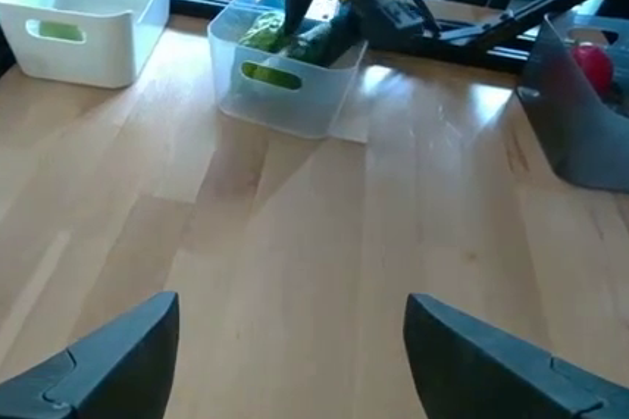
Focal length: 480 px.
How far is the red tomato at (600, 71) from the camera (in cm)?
49.8
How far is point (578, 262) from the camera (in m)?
0.391
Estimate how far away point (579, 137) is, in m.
0.427
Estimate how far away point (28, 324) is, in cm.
31.7
